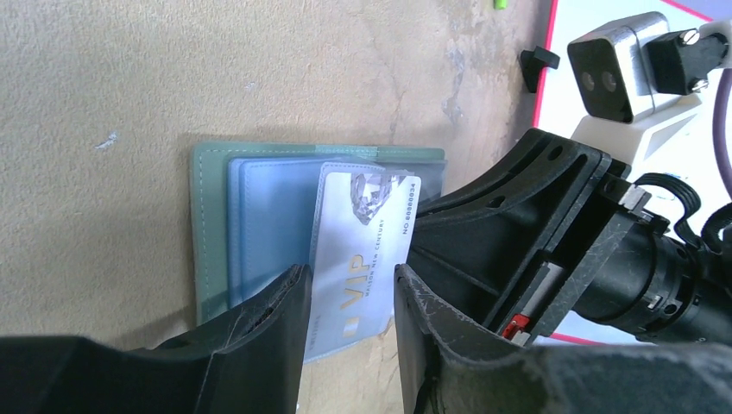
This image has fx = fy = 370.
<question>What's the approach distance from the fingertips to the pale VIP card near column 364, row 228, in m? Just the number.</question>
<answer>0.020</answer>
